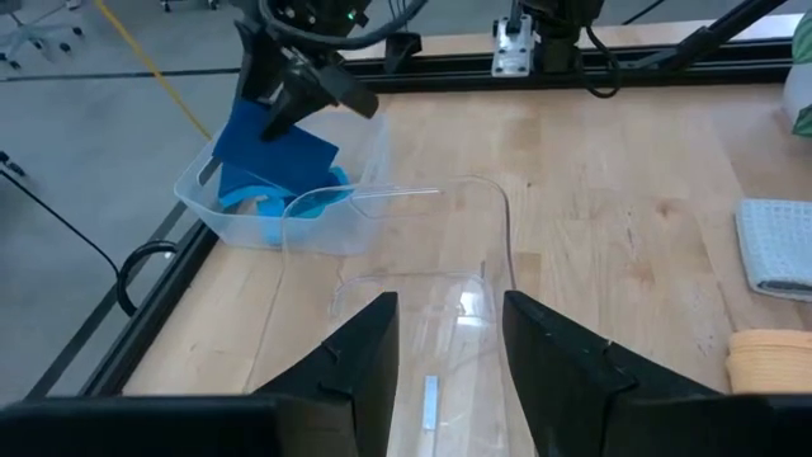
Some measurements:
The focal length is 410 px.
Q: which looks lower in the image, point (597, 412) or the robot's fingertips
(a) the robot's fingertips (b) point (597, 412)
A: b
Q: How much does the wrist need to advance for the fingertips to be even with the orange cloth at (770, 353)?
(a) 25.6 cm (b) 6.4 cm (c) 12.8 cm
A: c
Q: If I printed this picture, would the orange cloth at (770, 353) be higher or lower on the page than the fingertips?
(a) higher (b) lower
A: b
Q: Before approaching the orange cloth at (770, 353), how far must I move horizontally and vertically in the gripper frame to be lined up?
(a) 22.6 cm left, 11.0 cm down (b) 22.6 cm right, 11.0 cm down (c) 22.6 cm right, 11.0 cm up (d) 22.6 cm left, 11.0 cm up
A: b
